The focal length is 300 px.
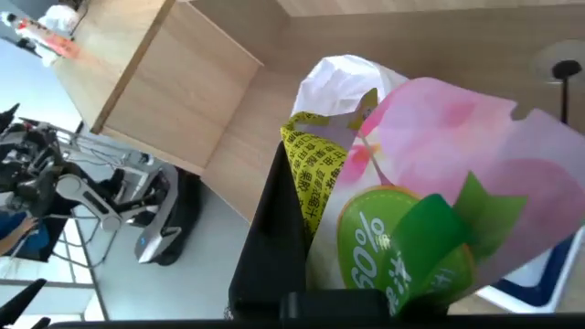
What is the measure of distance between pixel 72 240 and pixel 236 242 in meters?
2.161

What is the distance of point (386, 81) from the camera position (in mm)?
352

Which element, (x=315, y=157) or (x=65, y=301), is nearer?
(x=315, y=157)

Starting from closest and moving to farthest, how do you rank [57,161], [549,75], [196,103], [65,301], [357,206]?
[357,206] < [549,75] < [196,103] < [57,161] < [65,301]

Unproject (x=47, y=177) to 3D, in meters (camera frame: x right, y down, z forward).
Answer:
(-1.114, 0.060, 1.349)

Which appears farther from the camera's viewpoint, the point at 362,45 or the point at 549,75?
the point at 362,45

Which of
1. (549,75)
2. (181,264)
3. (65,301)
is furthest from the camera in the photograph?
(65,301)

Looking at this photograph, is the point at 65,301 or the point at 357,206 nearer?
the point at 357,206

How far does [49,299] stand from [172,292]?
1242 mm

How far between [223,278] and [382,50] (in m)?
1.394

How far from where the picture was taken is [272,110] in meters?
0.673

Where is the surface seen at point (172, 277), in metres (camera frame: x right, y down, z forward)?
(-0.730, 0.693, 1.819)

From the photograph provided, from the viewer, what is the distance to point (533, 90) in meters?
0.367

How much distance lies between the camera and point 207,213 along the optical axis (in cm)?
185.5

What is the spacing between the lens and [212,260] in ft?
5.433

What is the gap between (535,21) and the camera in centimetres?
39.4

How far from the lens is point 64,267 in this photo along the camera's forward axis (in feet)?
8.213

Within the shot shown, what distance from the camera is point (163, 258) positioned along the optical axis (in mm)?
1783

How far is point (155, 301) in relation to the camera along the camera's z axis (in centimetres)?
182.4

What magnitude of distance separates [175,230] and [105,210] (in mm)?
391

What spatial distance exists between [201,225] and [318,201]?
1887mm

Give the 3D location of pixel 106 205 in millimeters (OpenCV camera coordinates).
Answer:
(-1014, 223, 1623)

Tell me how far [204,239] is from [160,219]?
0.280 meters
